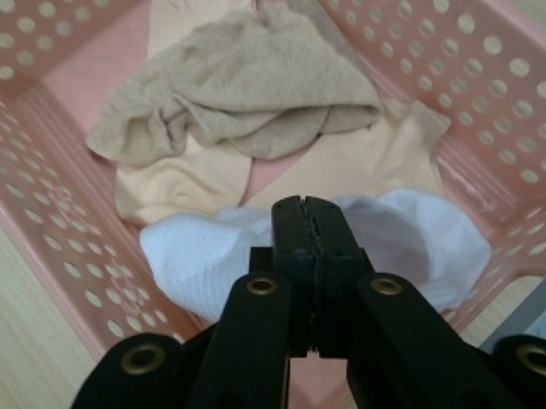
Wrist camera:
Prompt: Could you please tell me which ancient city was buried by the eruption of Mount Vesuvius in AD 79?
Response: The Roman city of Pompeii was buried by that eruption.

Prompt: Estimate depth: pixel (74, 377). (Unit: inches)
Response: 8.1 in.

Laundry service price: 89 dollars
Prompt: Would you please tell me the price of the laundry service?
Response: 89 dollars

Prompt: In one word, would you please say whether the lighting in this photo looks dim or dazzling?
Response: Dim

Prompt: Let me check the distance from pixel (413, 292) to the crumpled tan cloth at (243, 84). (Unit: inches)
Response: 6.7 in.

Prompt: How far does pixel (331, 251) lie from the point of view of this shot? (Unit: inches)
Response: 3.2 in.

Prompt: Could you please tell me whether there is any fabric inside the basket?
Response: Yes, there is.

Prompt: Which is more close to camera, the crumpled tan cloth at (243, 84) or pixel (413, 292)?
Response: Pixel (413, 292).

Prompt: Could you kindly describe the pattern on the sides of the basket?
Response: Rows of round holes

